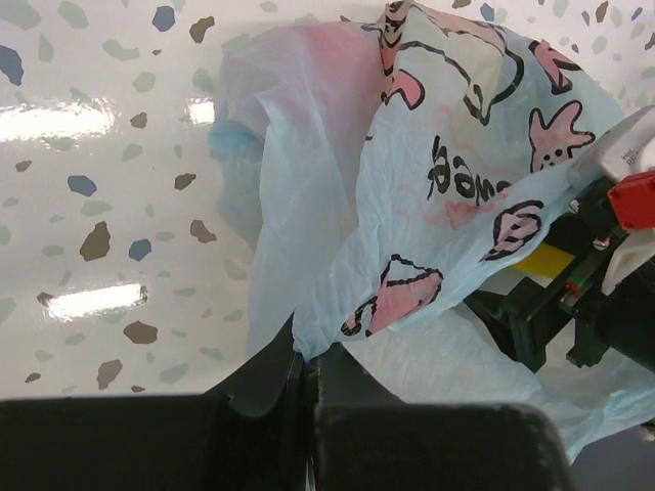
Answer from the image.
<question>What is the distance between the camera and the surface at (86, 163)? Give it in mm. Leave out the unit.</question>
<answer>242</answer>
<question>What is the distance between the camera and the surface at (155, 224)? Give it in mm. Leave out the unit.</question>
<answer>261</answer>
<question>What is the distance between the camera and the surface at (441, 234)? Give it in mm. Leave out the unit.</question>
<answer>155</answer>
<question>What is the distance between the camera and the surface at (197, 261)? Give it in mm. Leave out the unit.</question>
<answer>274</answer>
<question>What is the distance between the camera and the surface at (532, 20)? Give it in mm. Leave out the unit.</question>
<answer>336</answer>
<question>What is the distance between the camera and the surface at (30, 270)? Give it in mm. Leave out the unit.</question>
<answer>241</answer>
